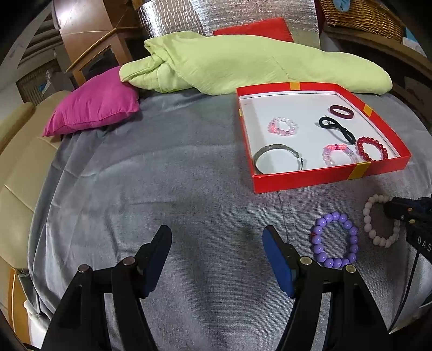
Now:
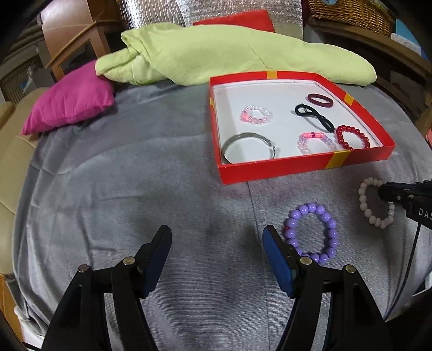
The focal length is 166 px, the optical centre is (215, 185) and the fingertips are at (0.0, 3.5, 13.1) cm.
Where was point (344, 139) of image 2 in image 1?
[365, 151]
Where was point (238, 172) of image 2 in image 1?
[270, 182]
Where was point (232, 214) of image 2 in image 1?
[264, 221]
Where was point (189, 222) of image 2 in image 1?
[223, 228]
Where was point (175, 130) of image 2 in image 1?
[205, 139]
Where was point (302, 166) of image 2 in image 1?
[327, 178]
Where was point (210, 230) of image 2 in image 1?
[243, 236]
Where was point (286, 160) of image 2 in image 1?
[312, 171]
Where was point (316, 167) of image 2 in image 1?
[339, 178]
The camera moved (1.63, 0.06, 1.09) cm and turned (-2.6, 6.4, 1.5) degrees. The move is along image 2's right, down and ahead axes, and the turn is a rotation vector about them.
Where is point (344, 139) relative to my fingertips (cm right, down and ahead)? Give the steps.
Match in image 1: (365, 151)
Lens distortion: too large to triangulate
Estimated depth ≈ 17.6 cm
Right of the camera ≈ 18.3 cm
Down from the camera ≈ -6.4 cm
From the fingertips = (right, down, depth) − fingertips = (18.3, -6.4, 17.6) − (0.0, 3.5, 13.1) = (18.3, -9.9, 4.5) cm
Is that point where the fingertips would close? no
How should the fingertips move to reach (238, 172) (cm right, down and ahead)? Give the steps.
Match in image 1: (270, 182)
Lens distortion: too large to triangulate
Estimated depth ≈ 16.2 cm
Right of the camera = (x − centre x) × depth ÷ focal length = (238 − 215) × 16.2 ÷ 166 = 2.2 cm
Down from the camera = (y − centre y) × depth ÷ focal length = (172 − 185) × 16.2 ÷ 166 = -1.3 cm
From the fingertips = (right, down, depth) − fingertips = (2.2, -1.3, 16.2) − (0.0, 3.5, 13.1) = (2.2, -4.8, 3.1) cm
Is that point where the fingertips would close? no
